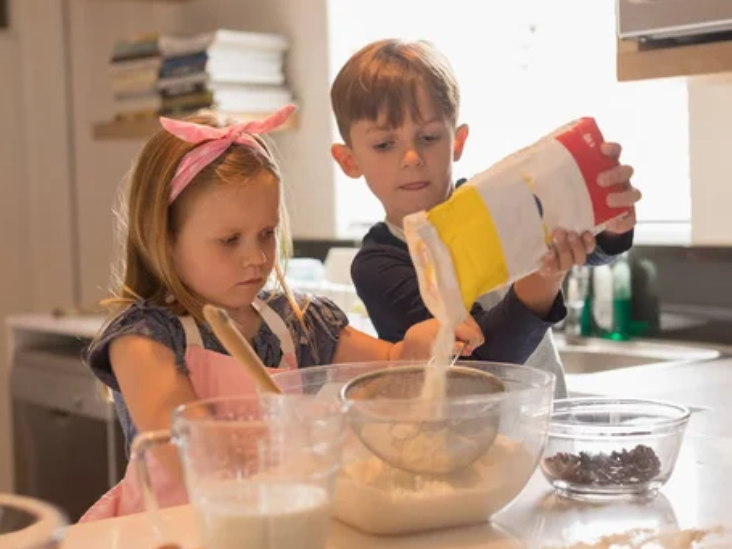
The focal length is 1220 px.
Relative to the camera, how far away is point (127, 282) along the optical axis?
151 centimetres

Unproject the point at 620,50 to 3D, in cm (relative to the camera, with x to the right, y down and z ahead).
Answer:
(36, -32, 174)

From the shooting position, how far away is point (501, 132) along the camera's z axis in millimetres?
2982

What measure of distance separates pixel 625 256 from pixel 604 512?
1481mm

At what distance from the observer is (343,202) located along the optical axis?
125 inches

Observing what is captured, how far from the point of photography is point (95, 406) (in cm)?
285

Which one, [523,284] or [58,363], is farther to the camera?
[58,363]

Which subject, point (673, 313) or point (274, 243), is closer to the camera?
point (274, 243)

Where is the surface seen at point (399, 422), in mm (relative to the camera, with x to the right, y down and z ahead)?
(27, 120, 991)

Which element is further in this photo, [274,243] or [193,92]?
[193,92]

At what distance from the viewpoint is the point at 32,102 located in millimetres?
4169

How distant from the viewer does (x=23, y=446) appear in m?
3.24

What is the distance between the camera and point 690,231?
2.42 m

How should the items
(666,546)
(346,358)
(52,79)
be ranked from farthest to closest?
(52,79), (346,358), (666,546)

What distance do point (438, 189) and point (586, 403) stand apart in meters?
0.46

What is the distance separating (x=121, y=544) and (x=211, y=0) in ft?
8.90

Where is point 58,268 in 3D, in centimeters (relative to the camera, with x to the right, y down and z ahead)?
(-106, -2, 424)

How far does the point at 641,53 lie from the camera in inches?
67.3

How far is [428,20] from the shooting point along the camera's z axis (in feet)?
10.3

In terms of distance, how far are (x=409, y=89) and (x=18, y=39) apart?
2849mm

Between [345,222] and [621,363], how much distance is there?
102 cm

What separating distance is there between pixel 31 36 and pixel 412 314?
9.49 ft

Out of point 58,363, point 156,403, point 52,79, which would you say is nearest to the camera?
point 156,403
